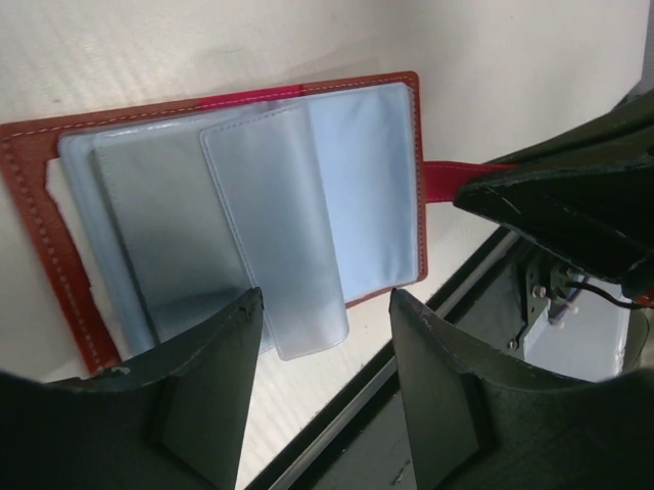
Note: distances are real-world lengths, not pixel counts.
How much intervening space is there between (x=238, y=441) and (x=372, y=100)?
13.5 centimetres

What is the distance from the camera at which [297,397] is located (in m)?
0.198

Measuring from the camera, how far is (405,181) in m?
0.187

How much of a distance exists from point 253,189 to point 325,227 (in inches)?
1.42

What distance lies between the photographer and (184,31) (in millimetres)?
128

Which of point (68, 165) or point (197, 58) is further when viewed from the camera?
point (197, 58)

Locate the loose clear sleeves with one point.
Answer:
(277, 235)

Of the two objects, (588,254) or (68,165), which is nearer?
(68,165)

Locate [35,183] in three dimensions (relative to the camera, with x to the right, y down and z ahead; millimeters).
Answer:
(-79, -18, 107)

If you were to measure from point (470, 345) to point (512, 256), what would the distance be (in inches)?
10.77

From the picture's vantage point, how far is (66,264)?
0.380 ft

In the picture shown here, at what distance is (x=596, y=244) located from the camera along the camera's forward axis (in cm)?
17.2

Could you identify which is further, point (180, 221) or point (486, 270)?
point (486, 270)

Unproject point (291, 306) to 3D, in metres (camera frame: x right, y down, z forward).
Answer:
(-0.015, 0.022, 0.162)

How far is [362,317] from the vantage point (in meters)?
0.220

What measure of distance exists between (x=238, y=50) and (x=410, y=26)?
0.330ft

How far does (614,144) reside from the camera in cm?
15.2

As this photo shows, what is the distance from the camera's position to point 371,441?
247mm
